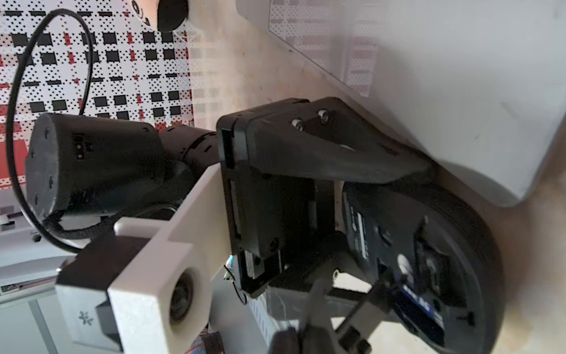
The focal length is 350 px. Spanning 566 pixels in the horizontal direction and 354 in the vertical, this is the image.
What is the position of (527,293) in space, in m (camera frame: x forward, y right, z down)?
(0.121, 0.086, 0.038)

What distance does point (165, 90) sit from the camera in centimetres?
71.8

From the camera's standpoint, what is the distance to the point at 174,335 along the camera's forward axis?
0.417 feet

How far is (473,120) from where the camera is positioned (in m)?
0.117

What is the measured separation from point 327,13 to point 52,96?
63.2cm

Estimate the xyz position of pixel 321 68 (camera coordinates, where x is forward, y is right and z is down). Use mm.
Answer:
(212, 25, -63)

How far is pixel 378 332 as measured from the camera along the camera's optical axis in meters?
0.215

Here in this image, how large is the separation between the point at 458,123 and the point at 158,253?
0.118 m

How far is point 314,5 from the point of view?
0.673 feet

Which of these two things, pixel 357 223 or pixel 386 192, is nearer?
pixel 386 192

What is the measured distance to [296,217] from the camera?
0.197 m

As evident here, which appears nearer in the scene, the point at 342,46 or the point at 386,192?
the point at 386,192

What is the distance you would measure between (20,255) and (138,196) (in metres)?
0.128

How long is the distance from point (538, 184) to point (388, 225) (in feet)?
0.169

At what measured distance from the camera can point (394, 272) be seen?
141 millimetres

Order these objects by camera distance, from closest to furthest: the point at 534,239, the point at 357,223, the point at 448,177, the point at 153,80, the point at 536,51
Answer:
the point at 536,51, the point at 534,239, the point at 448,177, the point at 357,223, the point at 153,80

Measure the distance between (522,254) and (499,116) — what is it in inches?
1.86

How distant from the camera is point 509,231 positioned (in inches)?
4.82

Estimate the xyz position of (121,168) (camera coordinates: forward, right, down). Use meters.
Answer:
(0.203, -0.092, -0.005)

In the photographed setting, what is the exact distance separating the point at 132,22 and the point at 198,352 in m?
0.640

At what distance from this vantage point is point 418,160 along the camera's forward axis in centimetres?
14.1

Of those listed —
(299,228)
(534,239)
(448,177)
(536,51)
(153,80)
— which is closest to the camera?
(536,51)

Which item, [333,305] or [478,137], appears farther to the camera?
[333,305]
